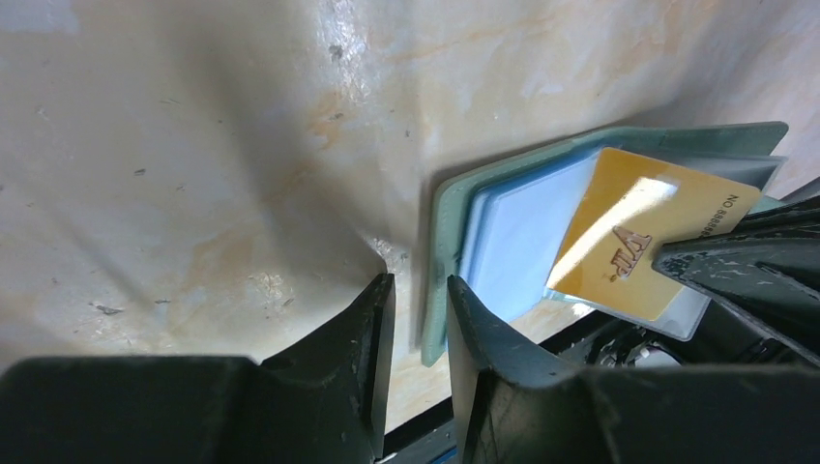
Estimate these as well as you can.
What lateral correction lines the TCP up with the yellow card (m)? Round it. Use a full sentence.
The lateral move that lines the hand up with the yellow card is 0.09 m right.
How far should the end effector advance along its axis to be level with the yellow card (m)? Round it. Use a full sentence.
Along the tool axis, the yellow card sits beyond the tool tip by 0.03 m.
